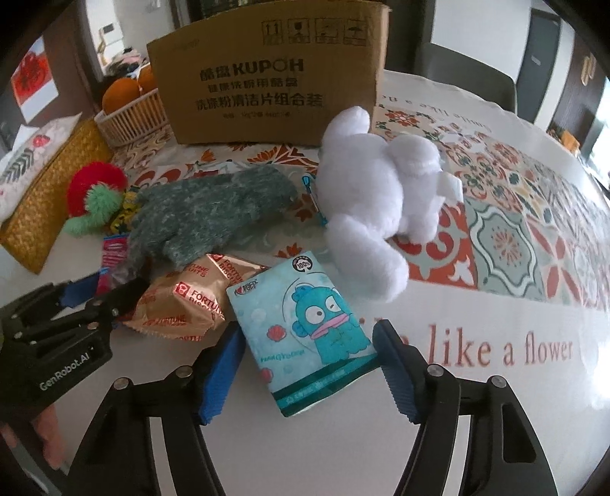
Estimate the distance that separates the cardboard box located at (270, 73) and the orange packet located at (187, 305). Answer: 19.0 centimetres.
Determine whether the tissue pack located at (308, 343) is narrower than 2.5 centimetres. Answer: No.
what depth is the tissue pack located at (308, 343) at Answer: 9.8 centimetres.
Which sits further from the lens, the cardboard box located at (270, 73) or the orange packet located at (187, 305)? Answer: The cardboard box.
